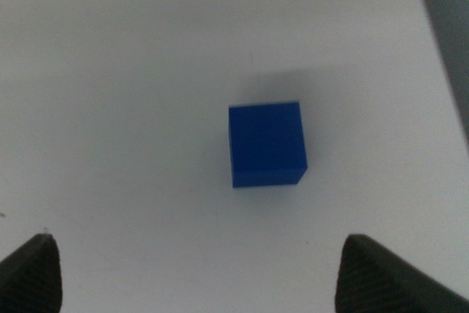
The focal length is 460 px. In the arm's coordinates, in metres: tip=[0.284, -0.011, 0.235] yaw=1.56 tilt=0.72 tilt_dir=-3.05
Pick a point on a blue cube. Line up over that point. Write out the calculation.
Blue cube: pixel (267, 136)
Spot straight below the gripper: (210, 307)
Gap right in the picture ≈ 0.043 m
Gap up in the picture ≈ 0.106 m
Picture right, in the arm's axes = (cos(yaw), sin(yaw)) = (cos(1.56), sin(1.56)) = (0.011, 1.000)
Picture up, in the arm's axes = (-sin(yaw), cos(yaw)) = (-1.000, 0.011)
Move = gap right · picture right + gap up · picture up = 0.043 · (0.011, 1.000) + 0.106 · (-1.000, 0.011) = (-0.106, 0.044) m
New position = tip + move = (0.284, -0.011) + (-0.106, 0.044) = (0.178, 0.033) m
Distance to move = √((-0.106)² + 0.044²) = 0.115 m
Lined up to begin with (within 0.02 m)? 0.115 ≥ 0.02, so no
